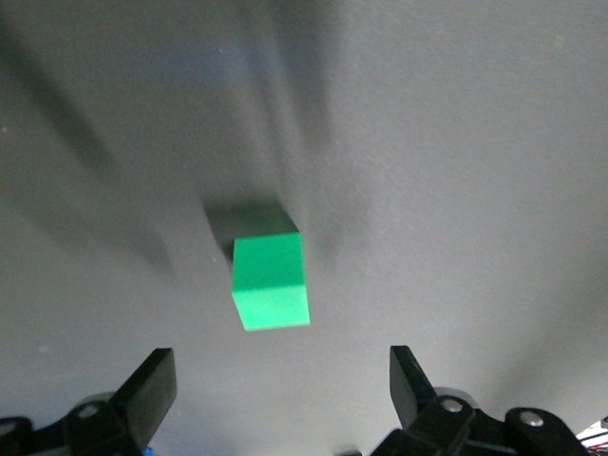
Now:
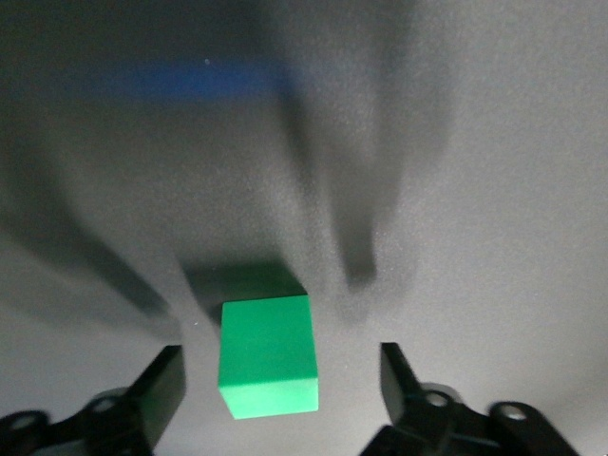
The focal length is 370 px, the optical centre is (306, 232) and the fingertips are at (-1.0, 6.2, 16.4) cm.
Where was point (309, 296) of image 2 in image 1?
[299, 233]
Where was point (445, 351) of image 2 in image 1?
[418, 291]
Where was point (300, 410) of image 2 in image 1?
[296, 323]
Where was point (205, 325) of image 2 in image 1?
[221, 260]
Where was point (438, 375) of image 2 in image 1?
[418, 318]
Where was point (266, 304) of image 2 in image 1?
[268, 240]
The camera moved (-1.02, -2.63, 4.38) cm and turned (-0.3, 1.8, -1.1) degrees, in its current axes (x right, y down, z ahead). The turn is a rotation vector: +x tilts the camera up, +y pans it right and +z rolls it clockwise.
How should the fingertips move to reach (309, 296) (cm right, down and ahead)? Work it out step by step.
Same point in image 1: (299, 233)
Lens distortion: small
Without the rotation = (299, 233) rotated by (0.3, -1.8, 1.1) degrees = (287, 231)
Parallax in y = 231 - 296 = -65 px
Pixels from centre = 231 - 232 = -1 px
Depth = (focal length × move down - pixels from centre × move ahead) / parallax = (370 × (-2.63) - (-1) × 4.38) / (-65) = (-973.1 - (-4.38)) / (-65) = -968.72 / (-65) = 14.9 cm
Right of the camera = (x - centre x) × depth / focal length = (309 - 306) × 14.9 / 370 = 0.1 cm
Down from the camera = (y - centre y) × depth / focal length = (296 - 232) × 14.9 / 370 = 2.6 cm
Offset = (right, down, depth) - fingertips = (0.1, 2.6, 14.9) - (-1.0, 6.2, 16.4) = (1.1, -3.6, -1.5) cm
Between the fingers? no
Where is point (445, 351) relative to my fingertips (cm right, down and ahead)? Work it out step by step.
Same point in image 1: (418, 291)
Lens distortion: small
Without the rotation = (418, 291) rotated by (0.3, -1.8, 1.1) degrees = (404, 291)
Parallax in y = 291 - 351 = -60 px
Pixels from centre = 291 - 232 = 59 px
Depth = (focal length × move down - pixels from centre × move ahead) / parallax = (370 × (-2.63) - 59 × 4.38) / (-60) = (-973.1 - 258.42) / (-60) = -1231.52 / (-60) = 20.5 cm
Right of the camera = (x - centre x) × depth / focal length = (445 - 306) × 20.5 / 370 = 7.7 cm
Down from the camera = (y - centre y) × depth / focal length = (351 - 232) × 20.5 / 370 = 6.6 cm
Offset = (right, down, depth) - fingertips = (7.7, 6.6, 20.5) - (-1.0, 6.2, 16.4) = (8.7, 0.4, 4.1) cm
Between the fingers? no
